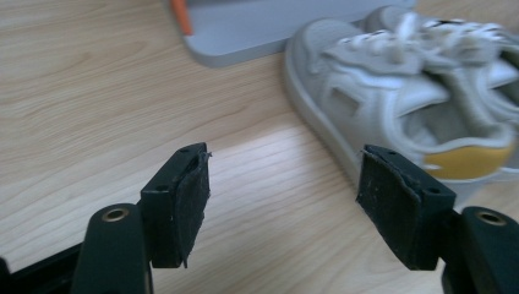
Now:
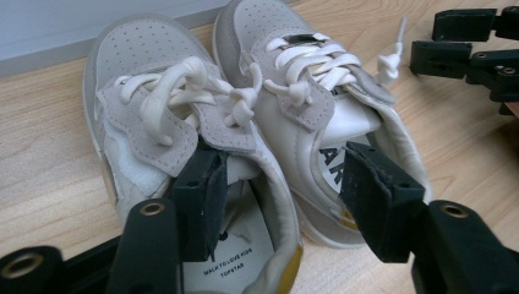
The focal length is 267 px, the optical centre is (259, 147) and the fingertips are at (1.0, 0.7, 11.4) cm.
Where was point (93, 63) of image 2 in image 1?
[301, 44]
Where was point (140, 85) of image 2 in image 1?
[362, 39]
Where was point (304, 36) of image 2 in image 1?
[443, 21]
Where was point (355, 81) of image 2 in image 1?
[502, 38]
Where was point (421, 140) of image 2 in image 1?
out of view
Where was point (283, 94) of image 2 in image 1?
[459, 40]
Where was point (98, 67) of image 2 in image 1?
[310, 44]
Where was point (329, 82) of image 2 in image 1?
[486, 36]
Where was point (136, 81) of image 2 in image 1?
[358, 38]
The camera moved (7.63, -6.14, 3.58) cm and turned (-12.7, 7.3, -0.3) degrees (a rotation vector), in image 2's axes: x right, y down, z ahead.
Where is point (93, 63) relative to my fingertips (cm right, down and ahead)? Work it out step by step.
Same point in image 1: (301, 44)
Lens distortion: small
With the camera's turn undone = (301, 44) rotated by (12.7, -7.3, 0.3) degrees = (270, -30)
Disparity in x = 270 - 93 = 177 px
Pixels from centre = 270 - 259 = 11 px
Depth = (focal length · move right - pixels from centre · move ahead) / disparity = (267 · 7.63 - 11 · 3.58) / 177 = (2037.21 - 39.38) / 177 = 1997.83 / 177 = 11.3 cm
Right of the camera = (x - centre x) · depth / focal length = (93 - 259) · 11.3 / 267 = -7.0 cm
Down from the camera = (y - centre y) · depth / focal length = (63 - 147) · 11.3 / 267 = -3.6 cm
From the fingertips = (right, down, depth) - fingertips = (-7.0, -3.6, 11.3) - (1.0, 0.7, 11.4) = (-8.0, -4.3, -0.1) cm
Between the fingers? no
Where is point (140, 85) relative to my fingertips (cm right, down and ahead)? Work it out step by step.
Same point in image 1: (362, 39)
Lens distortion: small
With the camera's turn undone = (362, 39) rotated by (12.7, -7.3, 0.3) degrees = (335, -31)
Disparity in x = 335 - 140 = 195 px
Pixels from centre = 335 - 259 = 76 px
Depth = (focal length · move right - pixels from centre · move ahead) / disparity = (267 · 7.63 - 76 · 3.58) / 195 = (2037.21 - 272.08) / 195 = 1765.13 / 195 = 9.1 cm
Right of the camera = (x - centre x) · depth / focal length = (140 - 259) · 9.1 / 267 = -4.1 cm
Down from the camera = (y - centre y) · depth / focal length = (85 - 147) · 9.1 / 267 = -2.1 cm
From the fingertips = (right, down, depth) - fingertips = (-4.1, -2.1, 9.1) - (1.0, 0.7, 11.4) = (-5.1, -2.8, -2.3) cm
Between the fingers? no
